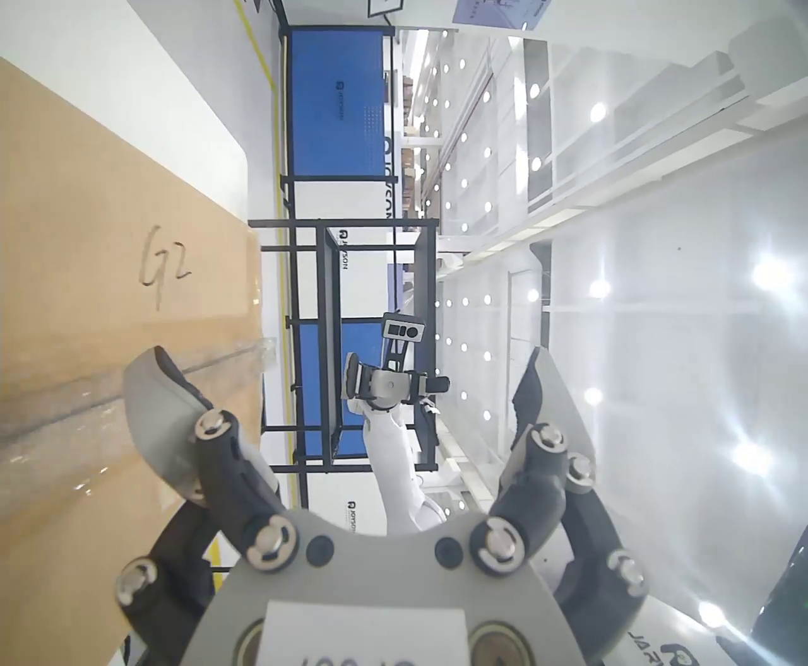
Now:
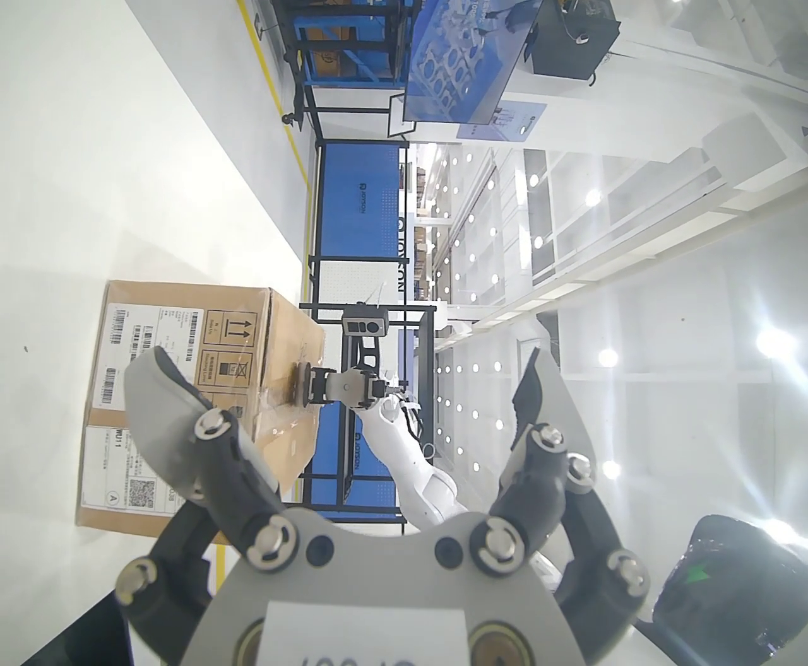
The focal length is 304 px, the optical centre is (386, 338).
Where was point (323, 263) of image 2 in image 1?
[298, 185]
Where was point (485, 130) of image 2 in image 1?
[487, 12]
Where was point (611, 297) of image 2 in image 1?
[608, 224]
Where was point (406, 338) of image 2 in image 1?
[393, 272]
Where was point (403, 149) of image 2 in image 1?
[387, 38]
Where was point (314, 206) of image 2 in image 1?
[278, 114]
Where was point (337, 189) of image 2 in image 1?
[305, 91]
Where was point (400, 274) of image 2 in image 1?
[388, 197]
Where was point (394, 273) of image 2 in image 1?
[381, 196]
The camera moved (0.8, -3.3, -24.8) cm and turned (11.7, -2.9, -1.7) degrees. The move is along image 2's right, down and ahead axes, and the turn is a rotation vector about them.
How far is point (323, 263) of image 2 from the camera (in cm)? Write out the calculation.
In image 1: (298, 185)
Lens distortion: small
Corrected for the turn = (298, 185) rotated by (-11.7, 2.9, 1.7) degrees = (324, 256)
Shift in y = 256 - 263 = -7 px, too small to triangulate
Depth by eye ≈ 350.0 cm
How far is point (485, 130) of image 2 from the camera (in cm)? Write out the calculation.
In image 1: (487, 12)
Lens distortion: too large to triangulate
Depth by eye ≈ 338.9 cm
